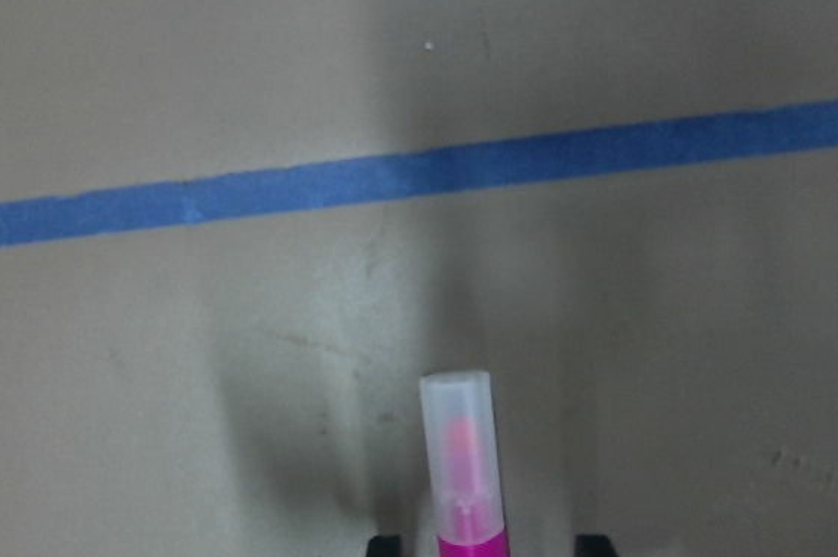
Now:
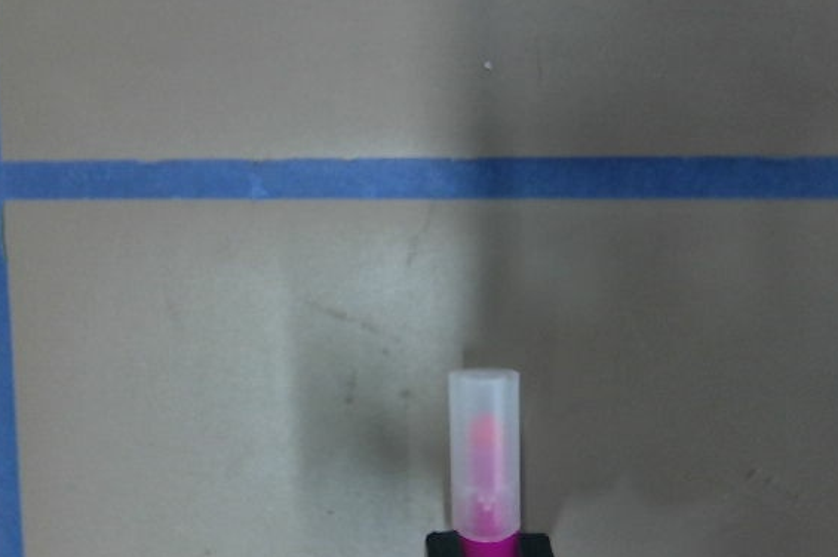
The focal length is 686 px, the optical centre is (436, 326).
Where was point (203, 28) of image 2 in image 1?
[101, 41]
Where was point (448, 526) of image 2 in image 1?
out of view
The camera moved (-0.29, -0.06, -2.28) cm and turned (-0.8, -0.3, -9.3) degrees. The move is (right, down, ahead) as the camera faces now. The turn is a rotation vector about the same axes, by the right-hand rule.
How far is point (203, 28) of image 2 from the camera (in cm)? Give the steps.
Same point in image 1: (101, 41)
Lens distortion: small
Without the rotation = (101, 41) rotated by (0.8, 0.3, 9.3) degrees = (155, -20)
Parallax in x = 155 - 203 = -48 px
Pixels from centre = 155 - 436 = -281 px
Depth = (focal length · move right - pixels from centre · move ahead) / parallax = (686 · (-0.29) - (-281) · (-2.28)) / (-48) = (-198.94 - 640.68) / (-48) = -839.62 / (-48) = 17.5 cm
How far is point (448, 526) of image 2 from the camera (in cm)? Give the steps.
Same point in image 1: out of view, so can't triangulate
Depth by eye ≈ 18.4 cm
